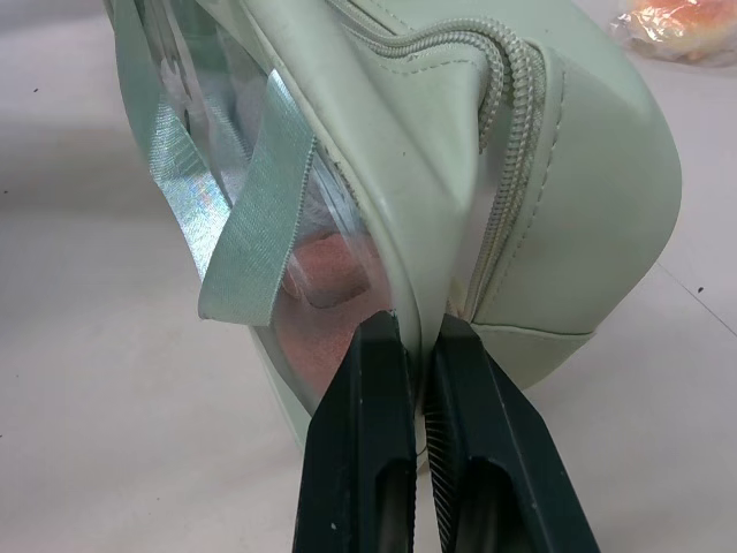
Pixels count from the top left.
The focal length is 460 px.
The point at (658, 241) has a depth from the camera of 10.6 centimeters.
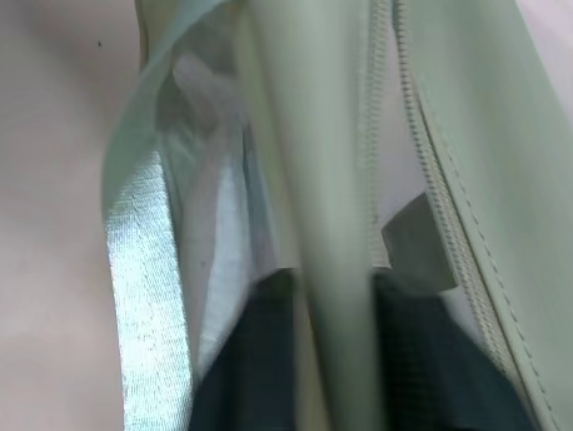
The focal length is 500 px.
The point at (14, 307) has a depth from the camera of 19.1 centimeters.
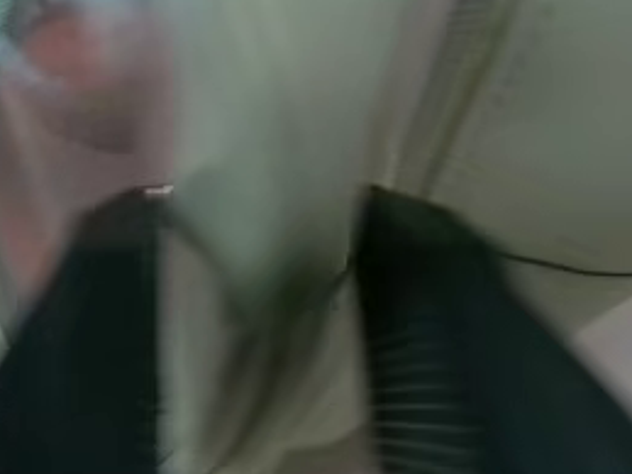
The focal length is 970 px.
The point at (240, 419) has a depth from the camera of 10.0 centimeters.
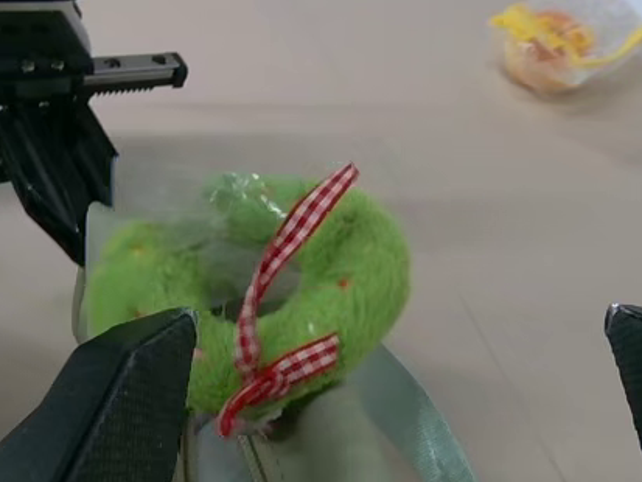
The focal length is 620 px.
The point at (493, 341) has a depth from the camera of 33.7 centimeters.
